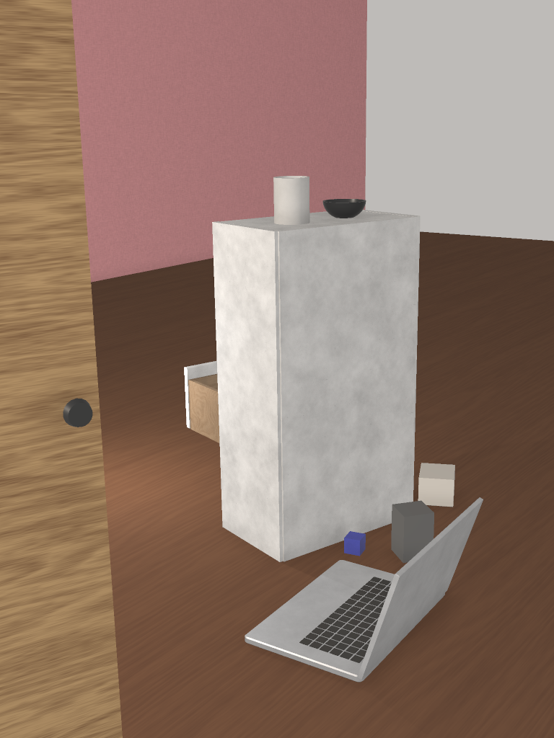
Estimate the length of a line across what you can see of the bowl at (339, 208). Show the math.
Physical size ~ 7.5 cm
Opposite edges: (324, 208), (363, 208)
Size in pixels = 363 - 324 = 39 px
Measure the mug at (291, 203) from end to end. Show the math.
Physical size ~ 8.9 cm
Opposite edges: (291, 176), (291, 224)
Size in pixels = 224 - 176 = 48 px
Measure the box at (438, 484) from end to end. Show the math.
Physical size ~ 7.8 cm
Opposite edges: (418, 483), (454, 485)
Size in pixels = sqrt((454 - 418)**2 + (485 - 483)**2) = 36 px
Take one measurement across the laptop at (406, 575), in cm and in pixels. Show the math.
Physical size ~ 38.7 cm
Opposite edges: (299, 661), (474, 522)
Size in pixels = sqrt((474 - 299)**2 + (661 - 522)**2) = 223 px
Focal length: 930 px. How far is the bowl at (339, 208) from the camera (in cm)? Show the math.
Distance = focal length * physical size / size in pixels = 930 * 7.5 / 39 = 178.8 cm
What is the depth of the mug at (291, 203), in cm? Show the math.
Distance = focal length * physical size / size in pixels = 930 * 8.9 / 48 = 172.4 cm
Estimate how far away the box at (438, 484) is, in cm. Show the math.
Distance = focal length * physical size / size in pixels = 930 * 7.8 / 36 = 201.5 cm
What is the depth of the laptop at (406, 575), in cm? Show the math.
Distance = focal length * physical size / size in pixels = 930 * 38.7 / 223 = 161.4 cm
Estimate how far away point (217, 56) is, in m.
5.447
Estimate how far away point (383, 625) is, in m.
1.399
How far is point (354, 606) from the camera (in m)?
1.638
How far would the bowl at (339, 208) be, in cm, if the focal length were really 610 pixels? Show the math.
Distance = focal length * physical size / size in pixels = 610 * 7.5 / 39 = 117.3 cm
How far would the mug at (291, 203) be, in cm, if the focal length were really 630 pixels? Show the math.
Distance = focal length * physical size / size in pixels = 630 * 8.9 / 48 = 116.8 cm
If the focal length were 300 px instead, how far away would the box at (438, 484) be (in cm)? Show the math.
Distance = focal length * physical size / size in pixels = 300 * 7.8 / 36 = 65.0 cm
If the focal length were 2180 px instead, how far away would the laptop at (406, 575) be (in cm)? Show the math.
Distance = focal length * physical size / size in pixels = 2180 * 38.7 / 223 = 378.3 cm
